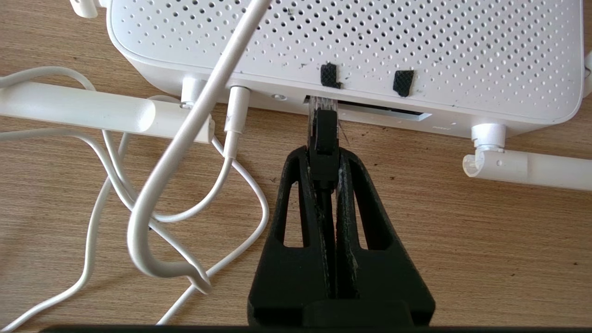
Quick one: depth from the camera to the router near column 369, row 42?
I'd say 4.8 in.
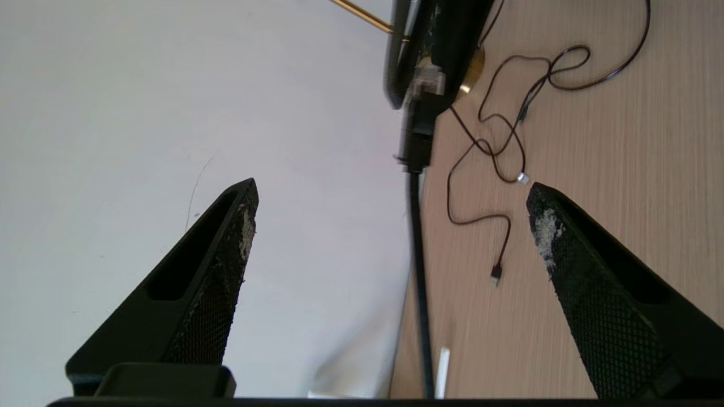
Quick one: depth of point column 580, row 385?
I'd say 15.0 in.
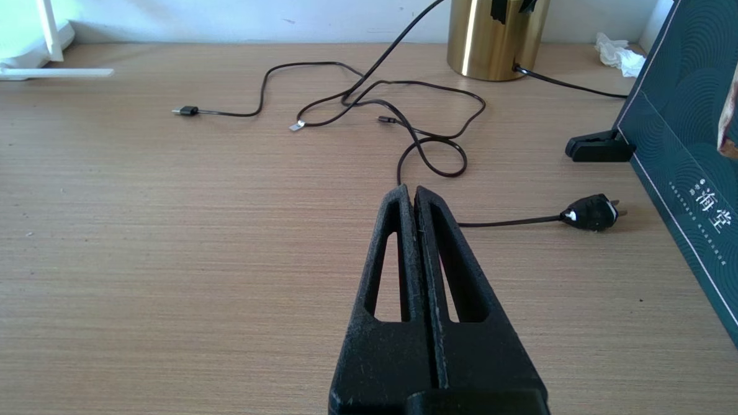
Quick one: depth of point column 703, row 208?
I'd say 12.0 in.
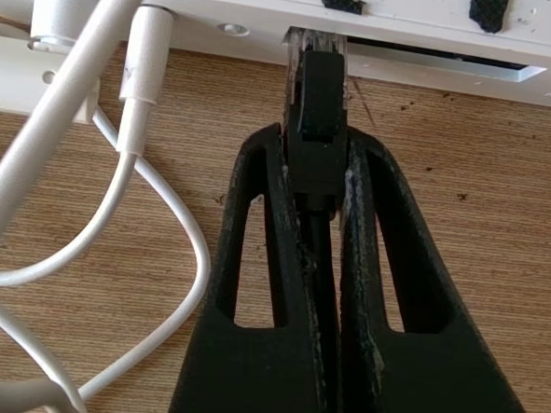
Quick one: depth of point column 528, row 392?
I'd say 6.0 in.
